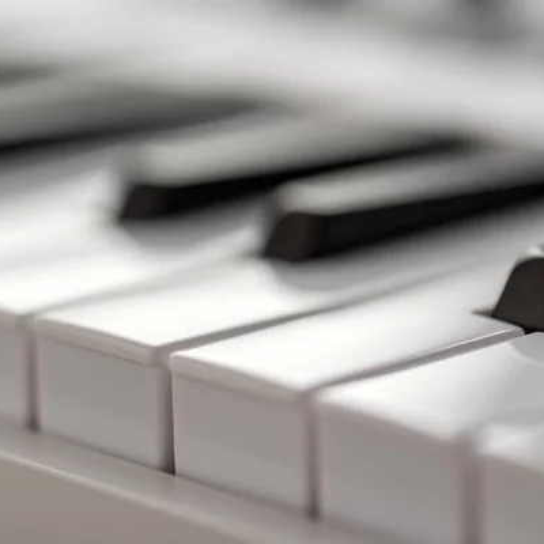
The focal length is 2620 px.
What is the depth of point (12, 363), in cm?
35.9
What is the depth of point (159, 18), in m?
0.552
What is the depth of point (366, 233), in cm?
38.4
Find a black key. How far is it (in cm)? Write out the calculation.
Position in the image: (253, 158)
Opposite edges: (125, 180), (463, 144)
Apparent size = √((463 - 125)² + (180 - 144)²) = 340 px
Physical size ≈ 5.5 cm
Distance = focal length · physical size / apparent size = 2620 · 5.5 / 340 = 42.4 cm
